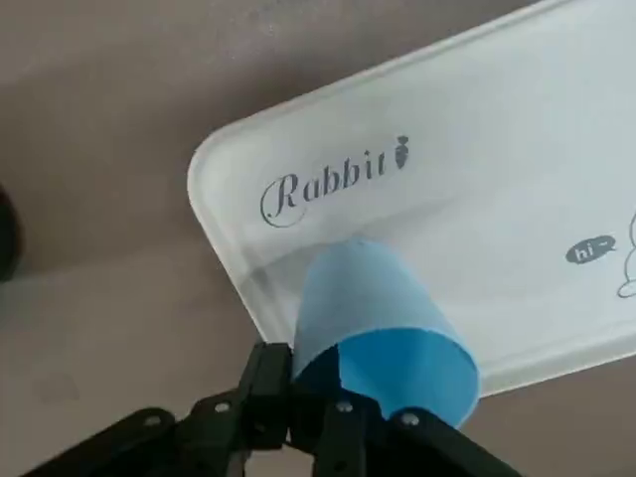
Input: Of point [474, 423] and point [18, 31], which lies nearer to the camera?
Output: Point [18, 31]
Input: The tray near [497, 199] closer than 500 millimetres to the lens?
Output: Yes
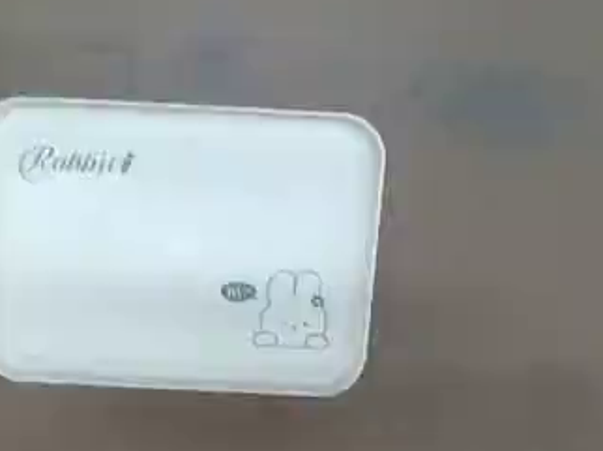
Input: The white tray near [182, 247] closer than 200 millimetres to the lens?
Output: No
